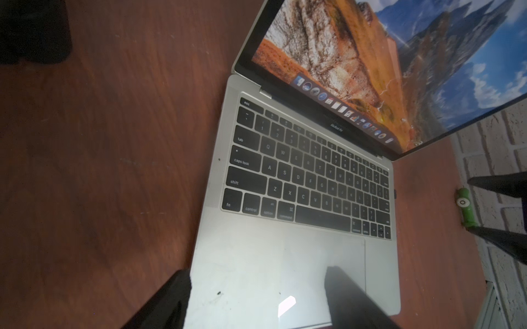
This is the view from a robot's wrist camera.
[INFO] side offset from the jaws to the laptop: 97 mm to the right
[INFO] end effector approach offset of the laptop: 151 mm
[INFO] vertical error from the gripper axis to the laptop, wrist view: 74 mm up
